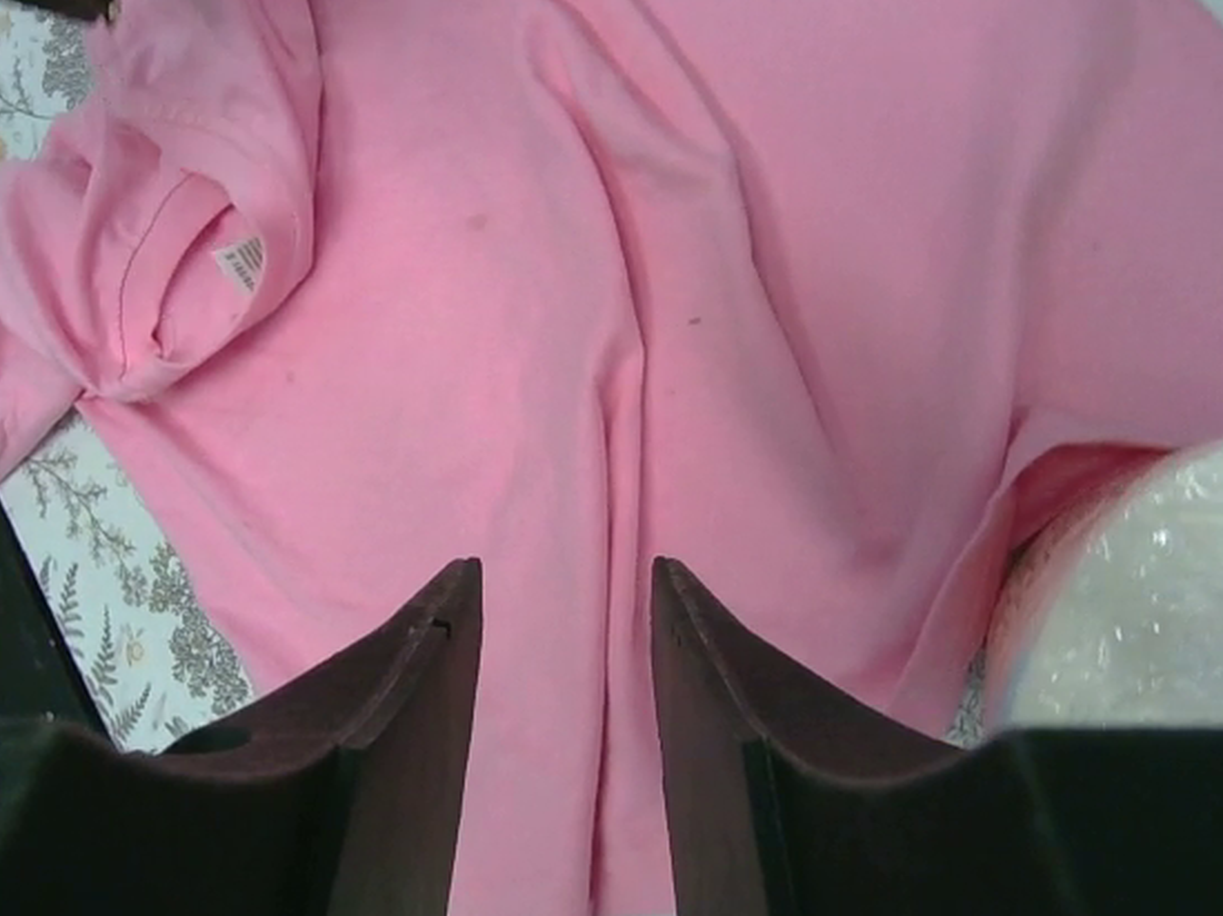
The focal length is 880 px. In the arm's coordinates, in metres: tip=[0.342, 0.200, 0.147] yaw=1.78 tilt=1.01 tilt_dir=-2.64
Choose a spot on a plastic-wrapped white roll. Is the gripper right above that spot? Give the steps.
Plastic-wrapped white roll: pixel (1141, 610)
Where the gripper would land: (747, 556)
Error right in the picture ~ 0.087 m
Error up in the picture ~ -0.005 m
Picture right, in the arm's axes = (cos(yaw), sin(yaw)) = (cos(1.78), sin(1.78)) = (-0.208, 0.978)
Picture up, in the arm's axes = (-sin(yaw), cos(yaw)) = (-0.978, -0.208)
Move = error right * picture right + error up * picture up = 0.087 * (-0.208, 0.978) + (-0.005) * (-0.978, -0.208) = (-0.013, 0.086) m
New position = tip + move = (0.342, 0.200) + (-0.013, 0.086) = (0.329, 0.286) m
Length of the move = sqrt((-0.013)**2 + 0.086**2) = 0.087 m
Lined up (within 0.02 m)? 0.087 >= 0.02, so no
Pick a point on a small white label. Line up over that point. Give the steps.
Small white label: pixel (243, 261)
Where the gripper would land: (747, 556)
Error right in the picture ~ -0.186 m
Error up in the picture ~ 0.110 m
Picture right, in the arm's axes = (cos(yaw), sin(yaw)) = (cos(1.78), sin(1.78)) = (-0.208, 0.978)
Picture up, in the arm's axes = (-sin(yaw), cos(yaw)) = (-0.978, -0.208)
Move = error right * picture right + error up * picture up = -0.186 * (-0.208, 0.978) + 0.110 * (-0.978, -0.208) = (-0.069, -0.205) m
New position = tip + move = (0.342, 0.200) + (-0.069, -0.205) = (0.273, -0.005) m
Length of the move = sqrt((-0.069)**2 + (-0.205)**2) = 0.216 m
Lined up to begin with (within 0.02 m)? 0.216 >= 0.02, so no
